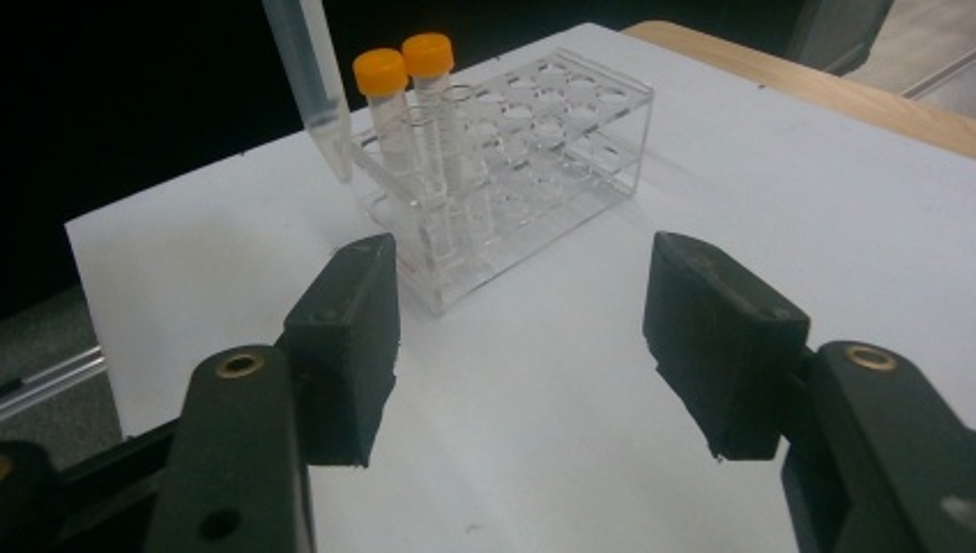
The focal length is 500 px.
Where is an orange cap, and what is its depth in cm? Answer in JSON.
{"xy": [429, 56], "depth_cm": 20.8}
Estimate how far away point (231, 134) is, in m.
0.784
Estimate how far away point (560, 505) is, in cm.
19.4
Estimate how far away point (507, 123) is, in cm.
26.3
